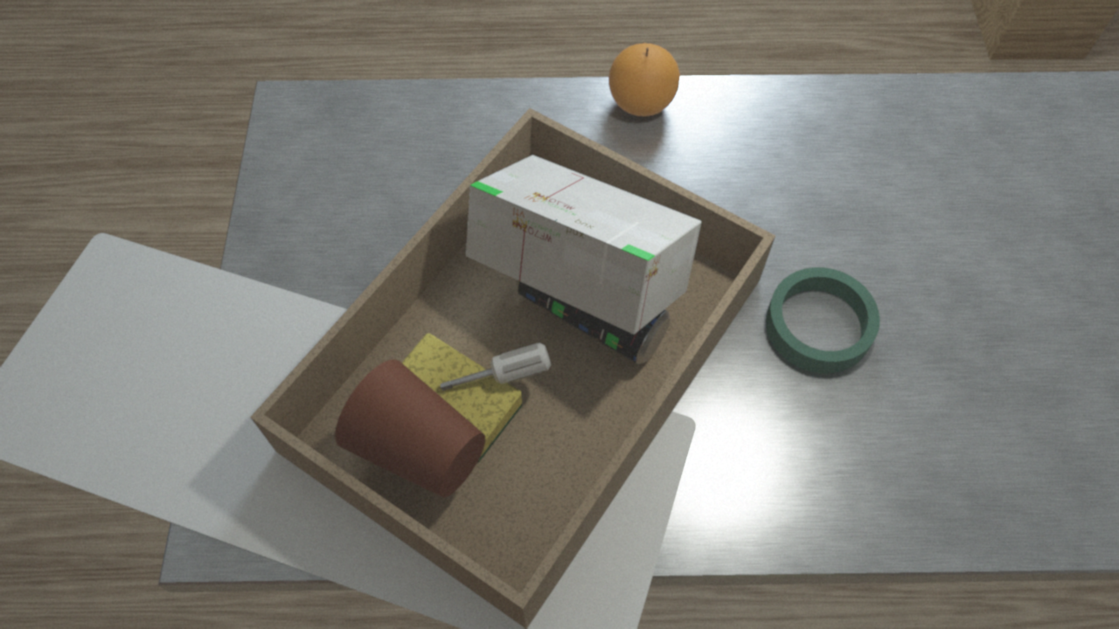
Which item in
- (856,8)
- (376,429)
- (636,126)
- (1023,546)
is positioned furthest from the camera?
(856,8)

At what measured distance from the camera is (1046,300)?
86.3 centimetres

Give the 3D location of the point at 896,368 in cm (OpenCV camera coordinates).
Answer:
(30.0, 4.8, 82.9)

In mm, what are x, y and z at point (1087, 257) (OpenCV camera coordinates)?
(501, -54, 885)

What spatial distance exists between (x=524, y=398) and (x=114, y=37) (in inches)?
73.66

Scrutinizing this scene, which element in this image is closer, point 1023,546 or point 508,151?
point 1023,546

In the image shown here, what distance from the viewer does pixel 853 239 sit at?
2.940 feet

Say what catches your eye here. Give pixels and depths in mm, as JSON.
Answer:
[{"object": "screwdriver", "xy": [509, 367], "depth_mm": 766}]

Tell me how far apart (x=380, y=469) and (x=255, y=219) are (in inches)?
11.67

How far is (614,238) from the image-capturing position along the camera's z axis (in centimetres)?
71.2

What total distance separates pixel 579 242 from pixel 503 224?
7.4 cm

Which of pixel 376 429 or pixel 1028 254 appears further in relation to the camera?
pixel 1028 254

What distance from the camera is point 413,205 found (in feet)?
3.009

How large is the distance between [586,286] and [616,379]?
0.392 feet

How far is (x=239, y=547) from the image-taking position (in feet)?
2.465

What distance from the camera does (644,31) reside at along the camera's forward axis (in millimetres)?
2205

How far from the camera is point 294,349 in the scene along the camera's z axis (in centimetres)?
83.9

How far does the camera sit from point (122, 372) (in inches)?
32.59
